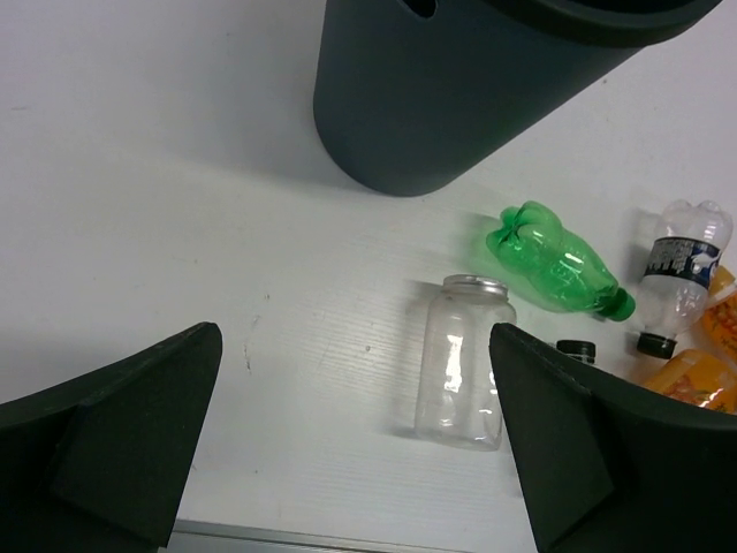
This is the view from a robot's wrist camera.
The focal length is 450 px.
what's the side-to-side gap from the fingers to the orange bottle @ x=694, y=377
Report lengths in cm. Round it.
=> Right 28 cm
